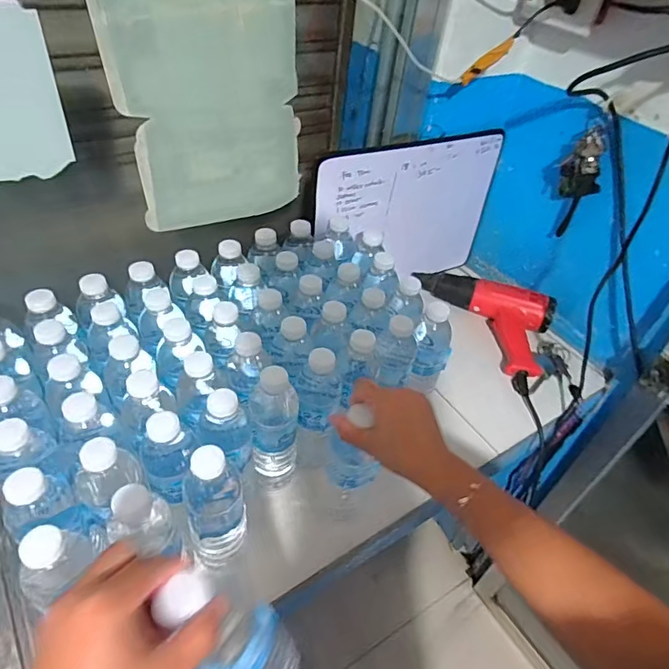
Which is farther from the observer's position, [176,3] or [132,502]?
[176,3]

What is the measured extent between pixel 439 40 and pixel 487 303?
0.444 m

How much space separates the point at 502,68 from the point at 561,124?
0.149m

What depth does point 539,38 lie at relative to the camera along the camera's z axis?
2.532ft

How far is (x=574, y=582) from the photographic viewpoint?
1.240 feet

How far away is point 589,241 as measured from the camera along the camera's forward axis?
0.817 metres

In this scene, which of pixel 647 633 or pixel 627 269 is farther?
pixel 627 269

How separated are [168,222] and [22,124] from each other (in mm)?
198

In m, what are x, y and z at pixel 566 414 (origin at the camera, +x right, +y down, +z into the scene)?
(0.388, 0.133, 0.809)

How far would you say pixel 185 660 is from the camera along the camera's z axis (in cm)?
26.5

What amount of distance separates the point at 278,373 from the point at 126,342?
18.0 centimetres

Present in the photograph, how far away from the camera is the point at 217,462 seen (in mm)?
453

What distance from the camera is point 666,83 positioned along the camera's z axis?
66.1 cm

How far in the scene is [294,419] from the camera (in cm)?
57.1

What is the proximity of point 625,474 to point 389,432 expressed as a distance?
63.89 inches

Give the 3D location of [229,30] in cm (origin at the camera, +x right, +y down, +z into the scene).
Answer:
(-12.1, -35.3, 56.0)

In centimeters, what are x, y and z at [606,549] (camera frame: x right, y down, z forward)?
(85.9, 67.8, 152.6)

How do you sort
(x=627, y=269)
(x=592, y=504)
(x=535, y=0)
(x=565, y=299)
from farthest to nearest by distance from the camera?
(x=592, y=504) > (x=565, y=299) > (x=627, y=269) > (x=535, y=0)

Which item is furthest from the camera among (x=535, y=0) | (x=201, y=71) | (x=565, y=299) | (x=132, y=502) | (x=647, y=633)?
(x=565, y=299)

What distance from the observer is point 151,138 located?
59.0cm

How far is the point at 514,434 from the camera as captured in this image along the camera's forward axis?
0.776 metres

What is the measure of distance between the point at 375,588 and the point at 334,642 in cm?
16.3

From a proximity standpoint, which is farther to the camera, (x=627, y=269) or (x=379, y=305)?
(x=627, y=269)
